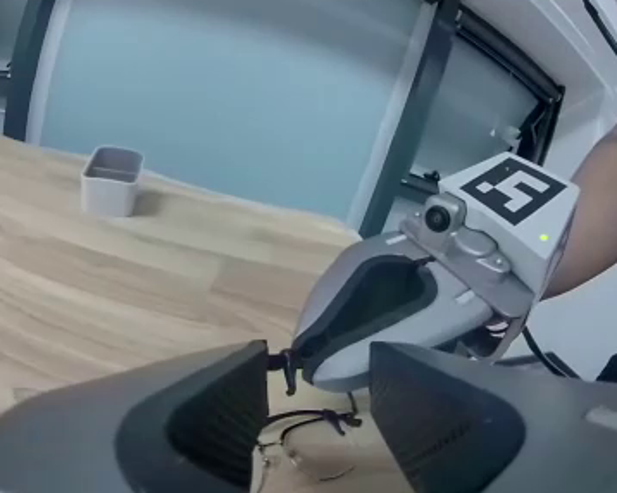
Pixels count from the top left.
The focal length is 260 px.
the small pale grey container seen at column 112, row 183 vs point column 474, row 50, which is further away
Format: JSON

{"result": "point column 474, row 50"}

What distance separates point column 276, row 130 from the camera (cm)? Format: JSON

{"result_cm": 100.9}

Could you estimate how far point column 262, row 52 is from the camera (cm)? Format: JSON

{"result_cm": 86.5}

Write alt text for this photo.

Two grippers work over a pair of glasses on a wooden table, with a small open container further back.

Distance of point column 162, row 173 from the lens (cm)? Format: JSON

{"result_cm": 101.3}

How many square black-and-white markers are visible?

There is one square black-and-white marker.

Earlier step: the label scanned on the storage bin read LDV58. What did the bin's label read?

LDV58

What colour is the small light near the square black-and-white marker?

Yellow-green

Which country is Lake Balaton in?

Hungary

